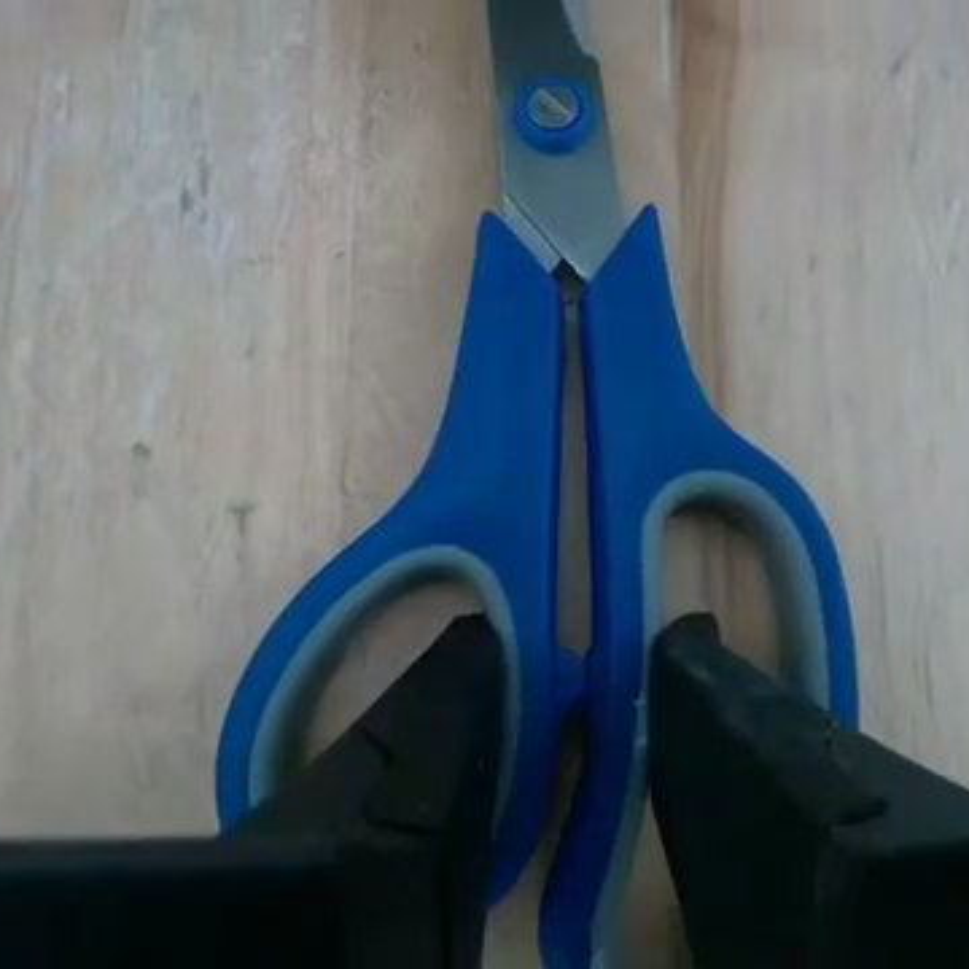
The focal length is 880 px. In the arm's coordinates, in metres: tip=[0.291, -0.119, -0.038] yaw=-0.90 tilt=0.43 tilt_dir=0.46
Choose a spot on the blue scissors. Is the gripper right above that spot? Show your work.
Blue scissors: pixel (555, 577)
Where the gripper would land: (561, 645)
Error right in the image ≈ -0.005 m
Error up in the image ≈ 0.009 m
Image right, in the arm's axes = (cos(yaw), sin(yaw)) = (cos(-0.90), sin(-0.90)) = (0.622, -0.783)
Image up, in the arm's axes = (-sin(yaw), cos(yaw)) = (0.783, 0.622)
Move = error right × image right + error up × image up = -0.005 × (0.622, -0.783) + 0.009 × (0.783, 0.622) = (0.004, 0.010) m
Target = tip + move = (0.291, -0.119) + (0.004, 0.010) = (0.295, -0.109) m
Distance to move = √(0.004² + 0.010²) = 0.011 m
Lined up (within 0.02 m)? 0.011 < 0.02, so yes
